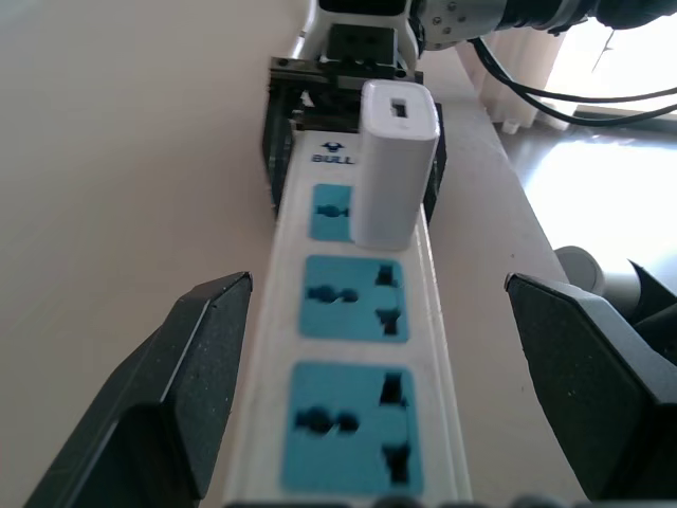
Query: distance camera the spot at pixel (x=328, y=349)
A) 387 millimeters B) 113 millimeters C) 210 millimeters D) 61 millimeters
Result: B
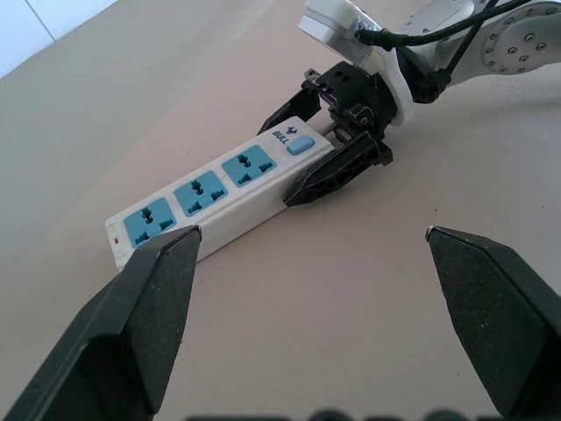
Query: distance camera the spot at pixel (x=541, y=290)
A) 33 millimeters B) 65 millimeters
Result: B
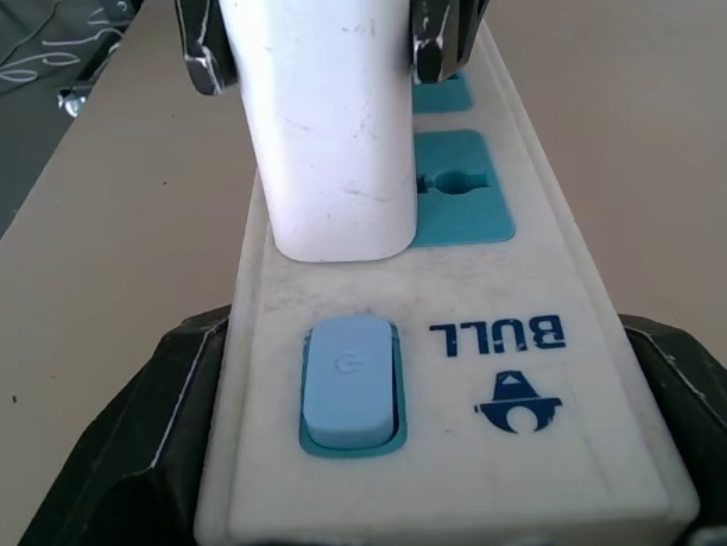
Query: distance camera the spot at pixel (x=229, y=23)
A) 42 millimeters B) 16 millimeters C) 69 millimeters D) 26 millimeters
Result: C
